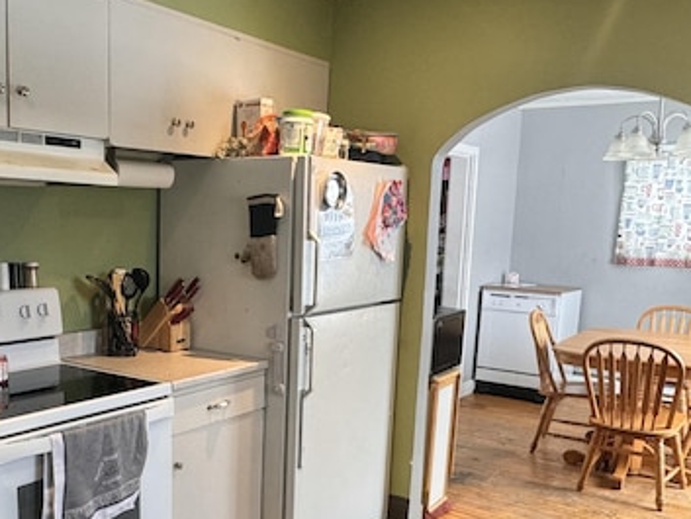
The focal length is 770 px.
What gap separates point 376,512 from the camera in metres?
3.51

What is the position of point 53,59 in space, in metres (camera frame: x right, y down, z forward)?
(-0.92, -0.63, 2.37)

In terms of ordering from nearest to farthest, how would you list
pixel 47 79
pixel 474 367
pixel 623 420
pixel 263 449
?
pixel 47 79 < pixel 263 449 < pixel 623 420 < pixel 474 367

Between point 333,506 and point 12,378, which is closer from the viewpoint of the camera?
point 12,378

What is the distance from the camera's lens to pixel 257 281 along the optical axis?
2.90m

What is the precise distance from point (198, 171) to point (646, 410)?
9.14 ft

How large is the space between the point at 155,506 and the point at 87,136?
4.04 feet

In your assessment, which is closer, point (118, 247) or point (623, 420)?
point (118, 247)

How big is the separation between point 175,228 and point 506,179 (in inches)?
175

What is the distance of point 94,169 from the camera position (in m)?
2.46

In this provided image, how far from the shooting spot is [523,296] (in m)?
6.51

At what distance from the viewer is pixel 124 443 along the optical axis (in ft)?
7.05

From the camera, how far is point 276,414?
2908 millimetres

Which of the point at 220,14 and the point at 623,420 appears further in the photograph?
the point at 623,420

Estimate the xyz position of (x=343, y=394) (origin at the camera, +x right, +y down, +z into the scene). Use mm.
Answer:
(-11, 564, 3174)

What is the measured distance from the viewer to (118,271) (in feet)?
9.44

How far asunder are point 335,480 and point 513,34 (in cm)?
197

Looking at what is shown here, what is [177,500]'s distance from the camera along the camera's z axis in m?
2.53

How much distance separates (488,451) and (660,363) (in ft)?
4.11

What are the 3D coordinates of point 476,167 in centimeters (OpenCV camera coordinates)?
(101, -71, 638)

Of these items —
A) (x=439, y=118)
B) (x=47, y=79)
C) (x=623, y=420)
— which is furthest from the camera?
(x=623, y=420)

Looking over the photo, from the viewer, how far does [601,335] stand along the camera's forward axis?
5036mm

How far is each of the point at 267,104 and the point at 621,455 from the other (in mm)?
3032
